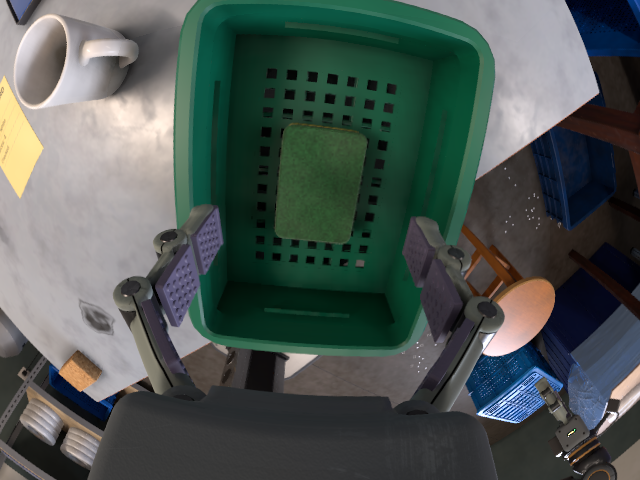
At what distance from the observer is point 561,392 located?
197.6 centimetres

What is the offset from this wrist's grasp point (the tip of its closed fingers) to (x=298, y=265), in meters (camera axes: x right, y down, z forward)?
(-0.018, 0.028, 0.156)

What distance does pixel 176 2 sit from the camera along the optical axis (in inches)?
7.43

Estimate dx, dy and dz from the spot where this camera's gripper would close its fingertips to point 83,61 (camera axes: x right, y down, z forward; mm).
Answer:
(-175, -133, 0)

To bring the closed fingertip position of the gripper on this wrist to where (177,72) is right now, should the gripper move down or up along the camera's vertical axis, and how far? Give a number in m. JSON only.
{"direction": "up", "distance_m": 0.098}

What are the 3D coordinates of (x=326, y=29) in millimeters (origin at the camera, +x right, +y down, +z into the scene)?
(4, -145, 165)

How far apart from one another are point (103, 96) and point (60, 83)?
3.28 inches

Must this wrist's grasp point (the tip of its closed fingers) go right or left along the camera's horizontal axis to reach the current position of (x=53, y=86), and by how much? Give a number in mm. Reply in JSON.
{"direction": "left", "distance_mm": 250}

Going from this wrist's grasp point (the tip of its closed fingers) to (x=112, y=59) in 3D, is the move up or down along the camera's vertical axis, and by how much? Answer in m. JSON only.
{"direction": "up", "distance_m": 0.158}

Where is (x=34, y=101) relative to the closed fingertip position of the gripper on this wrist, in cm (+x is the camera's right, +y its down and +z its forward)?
(-23.6, -11.4, 0.1)

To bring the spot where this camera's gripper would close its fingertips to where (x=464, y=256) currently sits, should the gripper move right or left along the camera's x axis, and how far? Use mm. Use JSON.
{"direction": "right", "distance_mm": 63}

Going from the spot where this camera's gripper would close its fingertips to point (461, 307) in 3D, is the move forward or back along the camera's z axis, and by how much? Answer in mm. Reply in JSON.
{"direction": "back", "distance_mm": 50}

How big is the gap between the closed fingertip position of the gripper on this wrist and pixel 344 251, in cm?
15.5

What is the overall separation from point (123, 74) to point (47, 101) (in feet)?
0.298

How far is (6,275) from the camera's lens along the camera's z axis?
0.312m

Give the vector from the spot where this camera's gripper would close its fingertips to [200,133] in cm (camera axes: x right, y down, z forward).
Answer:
(-7.5, -6.7, 3.2)

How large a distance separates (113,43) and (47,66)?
0.350 ft

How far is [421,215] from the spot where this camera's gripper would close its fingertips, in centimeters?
12.4

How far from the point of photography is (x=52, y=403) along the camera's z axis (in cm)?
93.9

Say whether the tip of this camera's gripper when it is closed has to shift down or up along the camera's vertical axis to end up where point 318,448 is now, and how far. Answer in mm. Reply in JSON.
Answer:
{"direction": "down", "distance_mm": 37}
